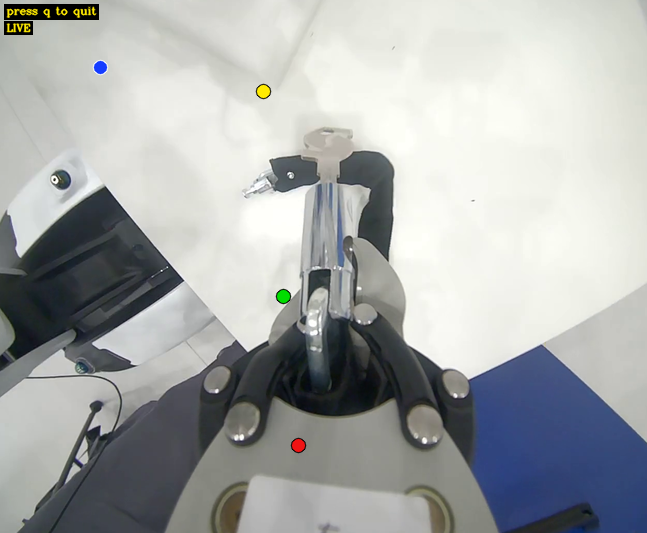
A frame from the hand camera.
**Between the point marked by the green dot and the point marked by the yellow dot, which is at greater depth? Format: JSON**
{"answer": "point marked by the green dot"}

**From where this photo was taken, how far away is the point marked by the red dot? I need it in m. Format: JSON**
{"answer_m": 0.058}

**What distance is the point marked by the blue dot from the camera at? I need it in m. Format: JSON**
{"answer_m": 0.225}

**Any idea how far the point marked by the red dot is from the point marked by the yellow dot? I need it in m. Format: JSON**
{"answer_m": 0.276}

